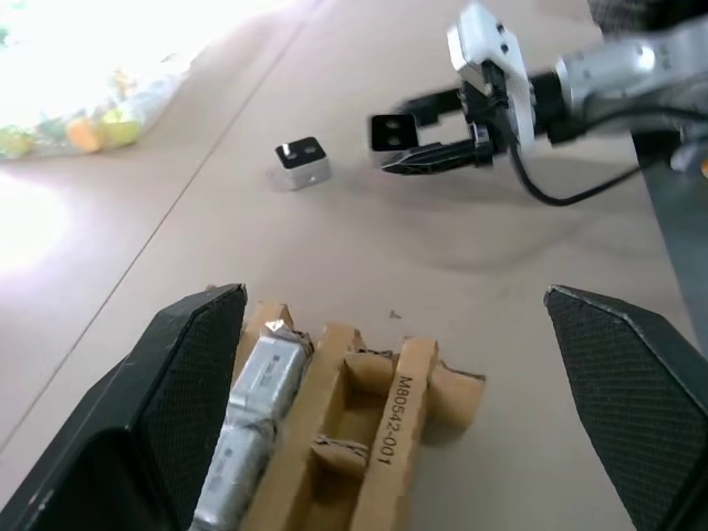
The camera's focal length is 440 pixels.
Input: What's the distance from my viewpoint to the tan slotted cardboard divider tray @ (x=389, y=425)? Round it. Spell it out.
Output: twenty centimetres
Input: Quick one: point (x=21, y=114) or point (x=683, y=293), which is farther out from the camera?
Output: point (x=21, y=114)
Input: I need to know: is point (x=6, y=277) nearer the camera than point (x=593, y=102) is?
Output: no
Input: Tell me which of point (x=331, y=417) and point (x=520, y=89) sits nearer to the lens.
Output: point (x=331, y=417)
Input: What's the depth of point (x=276, y=64) in this frame? Round it. Spell it out.
Output: fifty-five centimetres
Input: Point (x=6, y=277) is how far from the tan slotted cardboard divider tray @ (x=389, y=425)? Round it. Spell it out.
Output: thirty-four centimetres
Input: Distance from point (x=276, y=64) to point (x=683, y=293)? Round it. Spell it out.
Output: forty-nine centimetres
